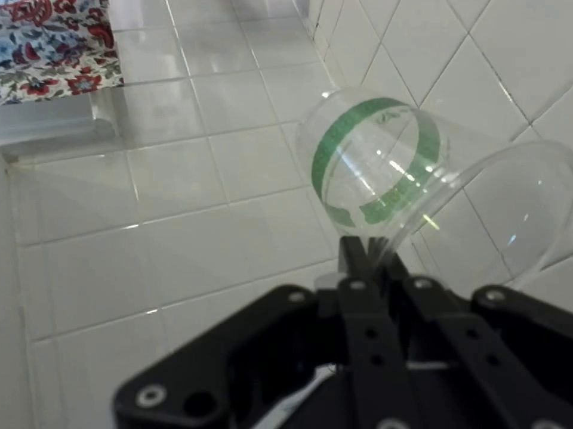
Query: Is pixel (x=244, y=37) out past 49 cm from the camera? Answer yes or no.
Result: Yes.
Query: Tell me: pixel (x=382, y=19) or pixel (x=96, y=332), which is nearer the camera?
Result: Pretty sure it's pixel (x=96, y=332).
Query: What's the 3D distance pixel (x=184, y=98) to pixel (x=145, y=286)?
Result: My estimate is 29.9 cm.
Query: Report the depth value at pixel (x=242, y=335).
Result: Around 10.2 cm.
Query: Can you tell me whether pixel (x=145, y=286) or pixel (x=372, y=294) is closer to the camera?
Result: Pixel (x=372, y=294) is in front.
